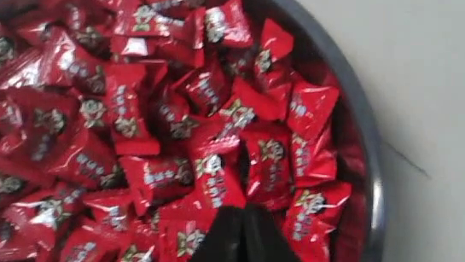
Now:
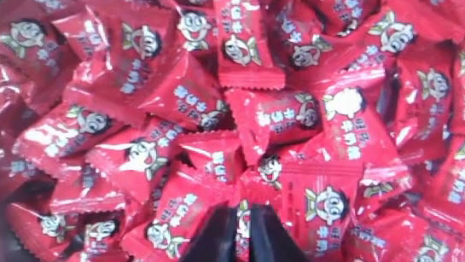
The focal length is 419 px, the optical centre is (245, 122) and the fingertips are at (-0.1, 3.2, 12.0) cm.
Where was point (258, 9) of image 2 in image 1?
[136, 98]
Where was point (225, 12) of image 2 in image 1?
[113, 99]
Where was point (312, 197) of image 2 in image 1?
[183, 238]
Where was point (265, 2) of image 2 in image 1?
[144, 92]
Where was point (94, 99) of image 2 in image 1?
[11, 166]
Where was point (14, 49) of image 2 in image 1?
out of view
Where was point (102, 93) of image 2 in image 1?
[18, 161]
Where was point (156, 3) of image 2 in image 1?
[63, 93]
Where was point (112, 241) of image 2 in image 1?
out of view
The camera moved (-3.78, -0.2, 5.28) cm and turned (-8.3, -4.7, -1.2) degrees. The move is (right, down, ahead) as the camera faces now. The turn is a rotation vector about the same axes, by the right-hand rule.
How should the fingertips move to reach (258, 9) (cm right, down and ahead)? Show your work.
Match in image 1: (136, 98)
Lens distortion: small
Without the rotation = (136, 98) rotated by (8.3, 4.7, 1.2) degrees = (171, 35)
Shift in x = 171 - 258 = -87 px
Pixels from centre = 171 - 245 = -74 px
Depth = (focal length * move right - pixels from centre * move ahead) / shift = (419 * (-3.78) - (-74) * 5.28) / (-87) = (-1583.82 - (-390.72)) / (-87) = -1193.1 / (-87) = 13.7 cm
Right of the camera = (x - centre x) * depth / focal length = (258 - 245) * 13.7 / 419 = 0.4 cm
Down from the camera = (y - centre y) * depth / focal length = (9 - 122) * 13.7 / 419 = -3.7 cm
Offset = (right, down, depth) - fingertips = (0.4, -3.7, 13.7) - (-0.1, 3.2, 12.0) = (0.5, -6.9, 1.7) cm
If I closed now, would that point be between the fingertips? no
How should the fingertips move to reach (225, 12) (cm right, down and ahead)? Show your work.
Match in image 1: (113, 99)
Lens distortion: small
Without the rotation = (113, 99) rotated by (8.3, 4.7, 1.2) degrees = (149, 36)
Shift in x = 149 - 225 = -76 px
Pixels from centre = 149 - 245 = -96 px
Depth = (focal length * move right - pixels from centre * move ahead) / shift = (419 * (-3.78) - (-96) * 5.28) / (-76) = (-1583.82 - (-506.88)) / (-76) = -1076.94 / (-76) = 14.2 cm
Right of the camera = (x - centre x) * depth / focal length = (225 - 245) * 14.2 / 419 = -0.7 cm
Down from the camera = (y - centre y) * depth / focal length = (12 - 122) * 14.2 / 419 = -3.7 cm
Offset = (right, down, depth) - fingertips = (-0.7, -3.7, 14.2) - (-0.1, 3.2, 12.0) = (-0.6, -6.9, 2.2) cm
If I closed now, would that point be between the fingertips? no
